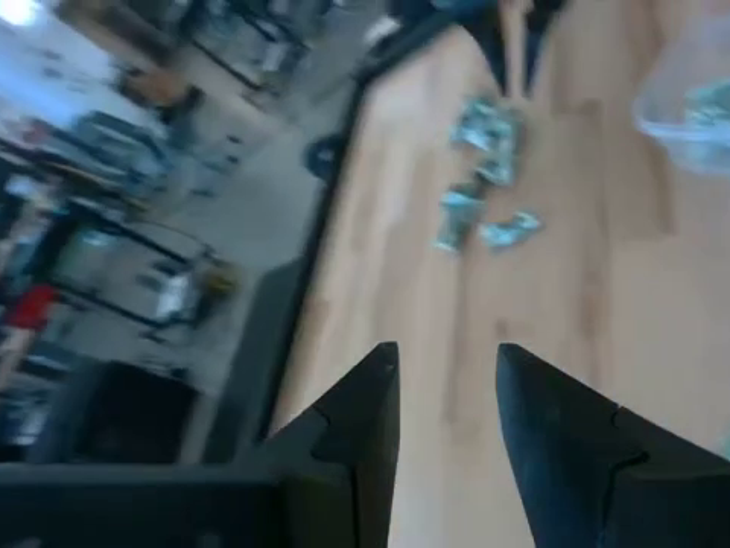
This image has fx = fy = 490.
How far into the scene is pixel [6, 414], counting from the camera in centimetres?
283 centimeters
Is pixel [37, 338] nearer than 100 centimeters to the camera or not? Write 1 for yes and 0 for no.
0
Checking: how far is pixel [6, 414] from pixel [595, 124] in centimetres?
336 centimeters
